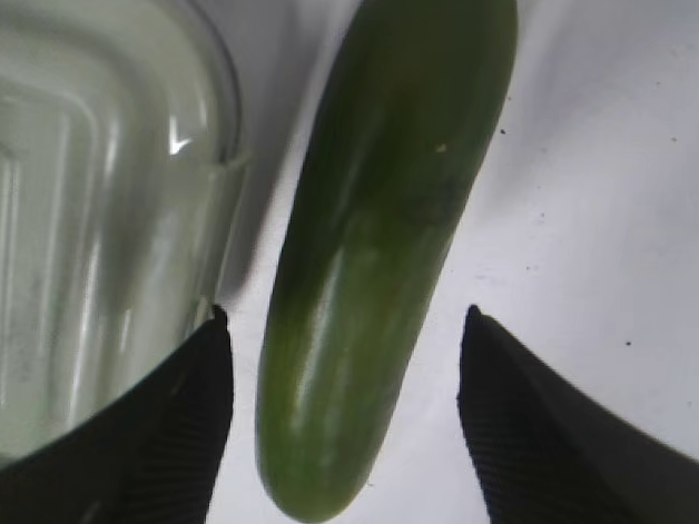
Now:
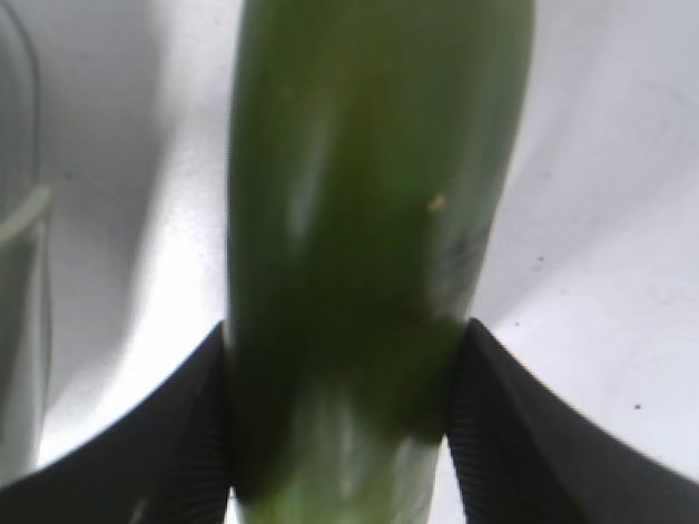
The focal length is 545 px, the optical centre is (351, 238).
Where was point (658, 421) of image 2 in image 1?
[652, 357]
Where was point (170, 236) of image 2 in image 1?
[283, 195]
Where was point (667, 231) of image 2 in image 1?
[642, 193]
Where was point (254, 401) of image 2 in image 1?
moved
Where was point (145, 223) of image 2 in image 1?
[266, 185]
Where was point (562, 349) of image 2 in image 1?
[569, 290]
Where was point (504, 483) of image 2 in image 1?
on the gripper
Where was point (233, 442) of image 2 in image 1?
on the gripper
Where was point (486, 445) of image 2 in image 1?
on the gripper
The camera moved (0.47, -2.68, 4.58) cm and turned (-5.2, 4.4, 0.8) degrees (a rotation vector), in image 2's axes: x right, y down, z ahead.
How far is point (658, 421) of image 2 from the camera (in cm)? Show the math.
In image 1: (652, 357)
Lens distortion: small
Corrected for the turn = (652, 357) rotated by (5.2, -4.4, -0.8) degrees = (597, 299)
Disparity in y = 299 − 421 = -122 px
Pixels from centre = 299 − 238 = 61 px
Depth = (focal length × move down − pixels from centre × move ahead) ÷ disparity = (545 × (-2.68) − 61 × 4.58) ÷ (-122) = (-1460.6 − 279.38) ÷ (-122) = -1739.98 ÷ (-122) = 14.3 cm
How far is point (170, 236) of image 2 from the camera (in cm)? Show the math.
In image 1: (283, 195)
Lens distortion: small
Corrected for the turn = (283, 195) rotated by (5.2, -4.4, -0.8) degrees = (238, 145)
Disparity in y = 145 − 236 = -91 px
Pixels from centre = 145 − 238 = -93 px
Depth = (focal length × move down − pixels from centre × move ahead) ÷ disparity = (545 × (-2.68) − (-93) × 4.58) ÷ (-91) = (-1460.6 − (-425.94)) ÷ (-91) = -1034.66 ÷ (-91) = 11.4 cm
